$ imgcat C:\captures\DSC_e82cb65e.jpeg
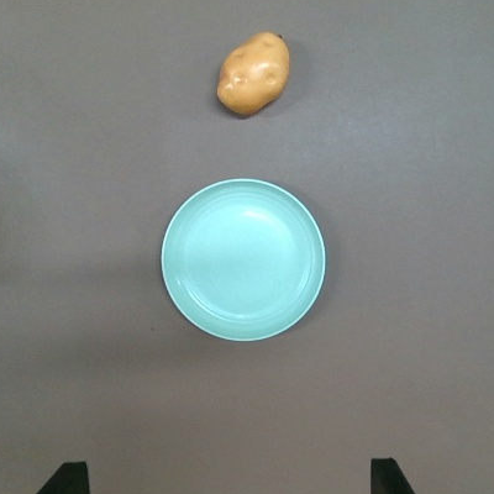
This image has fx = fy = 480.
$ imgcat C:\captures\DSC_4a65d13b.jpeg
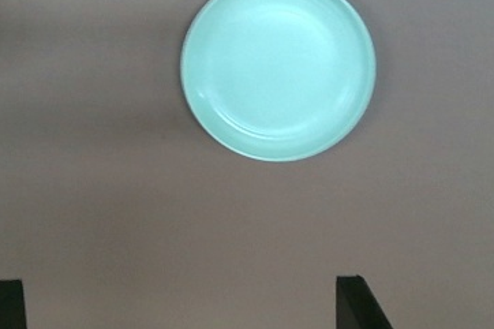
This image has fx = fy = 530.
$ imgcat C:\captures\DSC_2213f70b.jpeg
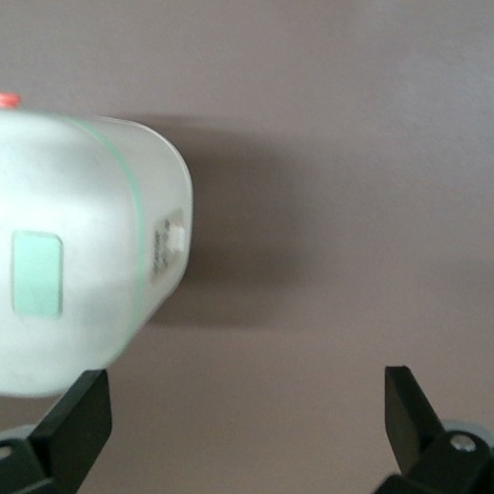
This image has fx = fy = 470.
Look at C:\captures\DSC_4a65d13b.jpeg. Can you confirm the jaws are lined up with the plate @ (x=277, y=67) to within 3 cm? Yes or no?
no
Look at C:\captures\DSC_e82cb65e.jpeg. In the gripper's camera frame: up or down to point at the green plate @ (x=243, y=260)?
Go up.
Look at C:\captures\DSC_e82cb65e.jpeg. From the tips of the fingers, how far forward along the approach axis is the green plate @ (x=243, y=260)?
About 44.2 cm.
